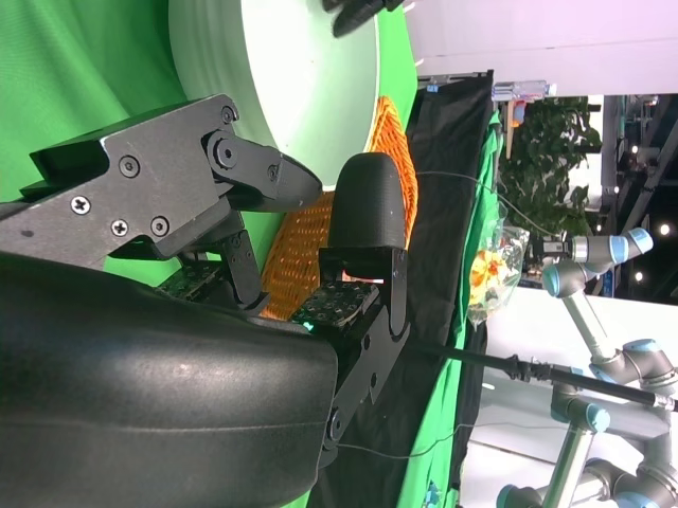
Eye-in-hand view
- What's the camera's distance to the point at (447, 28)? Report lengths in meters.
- 2.064 m
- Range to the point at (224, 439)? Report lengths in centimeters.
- 7.8 cm
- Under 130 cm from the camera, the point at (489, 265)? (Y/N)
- Y
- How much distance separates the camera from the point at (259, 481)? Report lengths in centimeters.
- 8.5 cm
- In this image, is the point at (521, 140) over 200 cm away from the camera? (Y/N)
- Y
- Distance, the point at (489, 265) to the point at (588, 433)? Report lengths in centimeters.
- 60.8 cm
